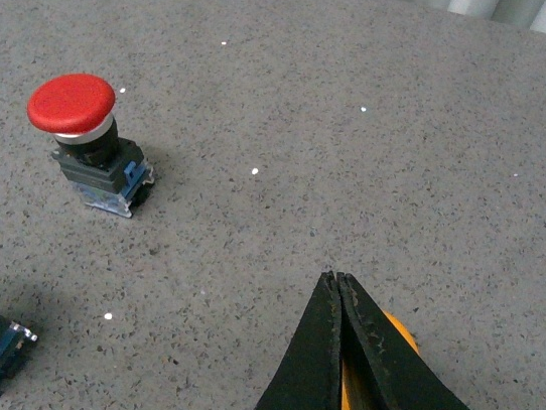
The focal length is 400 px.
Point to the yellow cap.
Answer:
(404, 331)

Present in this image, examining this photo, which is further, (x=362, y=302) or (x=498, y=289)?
(x=498, y=289)

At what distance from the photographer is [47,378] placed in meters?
0.194

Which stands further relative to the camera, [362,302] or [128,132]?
[128,132]

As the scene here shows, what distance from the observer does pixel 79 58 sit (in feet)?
1.103

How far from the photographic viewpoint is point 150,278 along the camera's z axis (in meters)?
0.223

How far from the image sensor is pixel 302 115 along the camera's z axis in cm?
29.9

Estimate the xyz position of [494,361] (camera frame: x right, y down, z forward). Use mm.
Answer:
(112, 79, 198)

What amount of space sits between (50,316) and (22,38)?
268 mm

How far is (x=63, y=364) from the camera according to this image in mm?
197

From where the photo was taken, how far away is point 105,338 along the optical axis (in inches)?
8.05

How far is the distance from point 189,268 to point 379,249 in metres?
0.109

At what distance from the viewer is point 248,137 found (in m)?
0.285

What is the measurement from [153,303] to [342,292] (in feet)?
0.502

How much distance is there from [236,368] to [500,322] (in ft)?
0.461

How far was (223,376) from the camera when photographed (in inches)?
7.67

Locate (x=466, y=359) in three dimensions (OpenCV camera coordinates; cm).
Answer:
(9.8, 7.8, 19.9)

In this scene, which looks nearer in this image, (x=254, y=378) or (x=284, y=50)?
(x=254, y=378)
